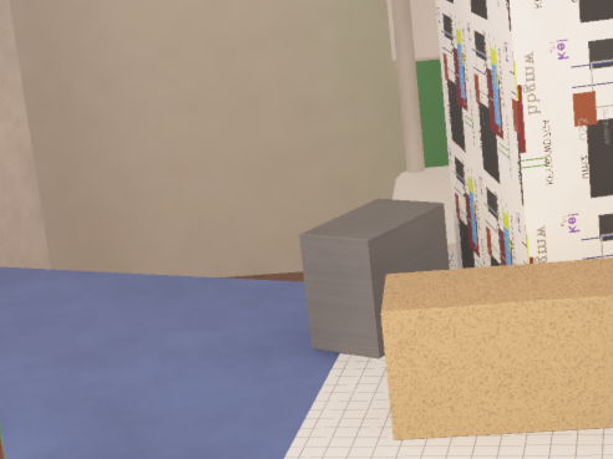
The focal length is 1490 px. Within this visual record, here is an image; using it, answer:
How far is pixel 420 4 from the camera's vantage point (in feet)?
7.282

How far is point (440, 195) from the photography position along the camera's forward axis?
2.118 meters

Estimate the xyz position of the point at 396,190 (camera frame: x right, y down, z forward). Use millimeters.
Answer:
(131, -56, 2175)

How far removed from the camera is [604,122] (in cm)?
73.1

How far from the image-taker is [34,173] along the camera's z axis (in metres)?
2.039

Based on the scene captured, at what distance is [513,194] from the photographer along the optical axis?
757mm

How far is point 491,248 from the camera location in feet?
2.729

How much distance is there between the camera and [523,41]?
717 millimetres

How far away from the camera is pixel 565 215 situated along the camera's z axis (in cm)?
74.1

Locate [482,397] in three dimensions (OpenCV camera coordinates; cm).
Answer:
(8.2, 7.9, 70.0)

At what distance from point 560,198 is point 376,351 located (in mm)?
145

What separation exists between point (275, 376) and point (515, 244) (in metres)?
0.152

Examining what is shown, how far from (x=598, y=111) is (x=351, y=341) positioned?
194 mm

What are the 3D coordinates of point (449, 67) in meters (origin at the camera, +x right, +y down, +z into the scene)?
(0.085, -0.096, 0.888)

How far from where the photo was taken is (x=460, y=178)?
2.948ft

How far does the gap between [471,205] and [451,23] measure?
0.350 ft
